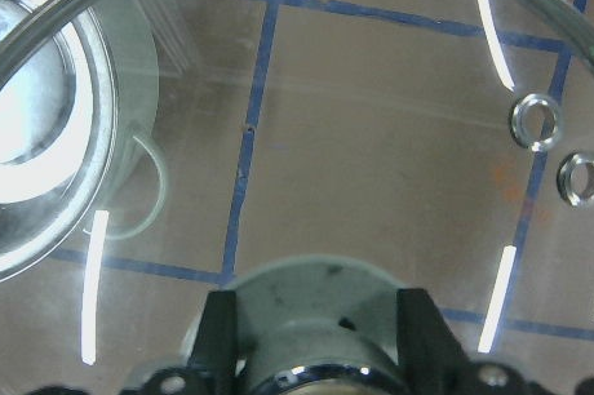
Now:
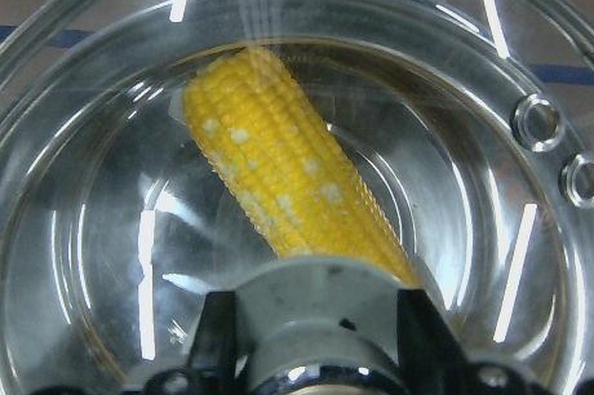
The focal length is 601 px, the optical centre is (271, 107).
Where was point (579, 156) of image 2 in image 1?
moved
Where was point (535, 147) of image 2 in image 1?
moved
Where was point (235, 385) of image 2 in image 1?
on the gripper
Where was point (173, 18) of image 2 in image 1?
out of view
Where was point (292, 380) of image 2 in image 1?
moved
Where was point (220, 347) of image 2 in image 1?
on the gripper
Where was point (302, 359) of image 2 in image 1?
moved
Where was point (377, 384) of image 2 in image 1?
on the gripper
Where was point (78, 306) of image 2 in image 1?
out of view
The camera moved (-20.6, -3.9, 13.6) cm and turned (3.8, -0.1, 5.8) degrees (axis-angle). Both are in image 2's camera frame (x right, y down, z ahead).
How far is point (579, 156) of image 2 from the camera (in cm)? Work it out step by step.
In image 1: it moved, so can't triangulate
Estimated depth ≈ 20.0 cm
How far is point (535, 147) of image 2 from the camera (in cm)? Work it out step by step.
In image 1: it moved, so can't triangulate
Estimated depth ≈ 20.5 cm
